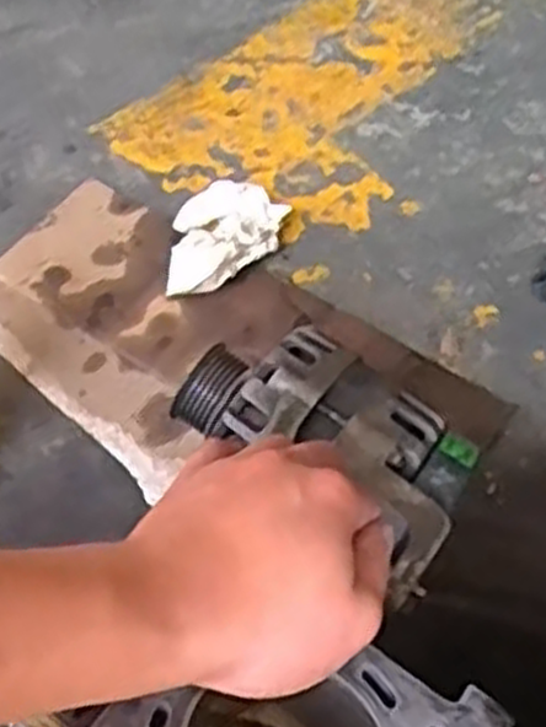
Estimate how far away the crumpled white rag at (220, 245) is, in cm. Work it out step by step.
Edges: (166, 290), (291, 208)
Actual size: about 14.7 cm
Size in the image = sqrt((291 - 166)^2 + (290 - 208)^2) = 149 px
Focal length: about 960 px
Distance = focal length * actual size / size in the image = 960 * 14.7 / 149 = 94.7 cm
